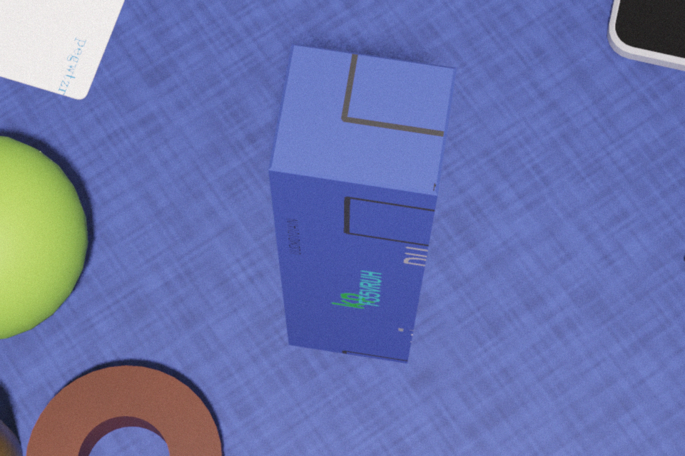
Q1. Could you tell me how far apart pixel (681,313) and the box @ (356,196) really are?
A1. approx 21.4 cm

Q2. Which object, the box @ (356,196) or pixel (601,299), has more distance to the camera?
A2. Pixel (601,299) is further.

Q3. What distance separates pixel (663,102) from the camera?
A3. Depth: 61.8 cm.

